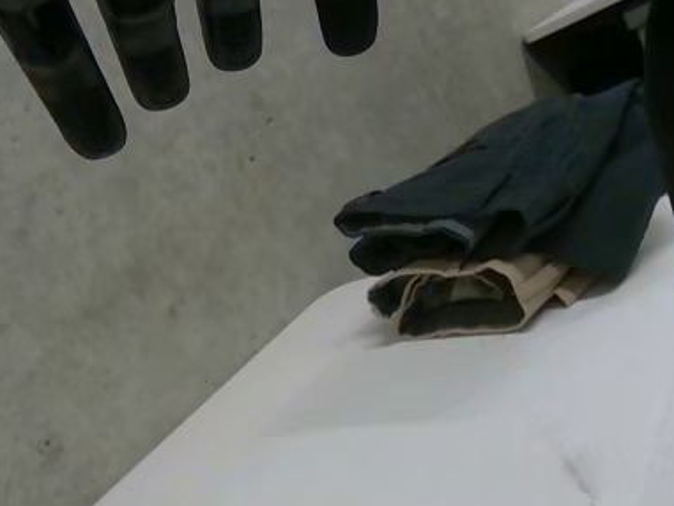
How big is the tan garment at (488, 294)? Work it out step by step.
Real size ≈ 19.0 cm
Opposite edges: (372, 304), (585, 287)
Size in the image = √((585 - 372)² + (304 - 287)²) = 214 px
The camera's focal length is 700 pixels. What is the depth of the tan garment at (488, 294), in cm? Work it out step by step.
Depth = focal length × real size / size in the image = 700 × 19.0 / 214 = 62.1 cm
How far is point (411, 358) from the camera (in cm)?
62.1
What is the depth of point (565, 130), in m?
0.581
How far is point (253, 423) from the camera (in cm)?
66.8
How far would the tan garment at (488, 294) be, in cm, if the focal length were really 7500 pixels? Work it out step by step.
Depth = focal length × real size / size in the image = 7500 × 19.0 / 214 = 665.9 cm
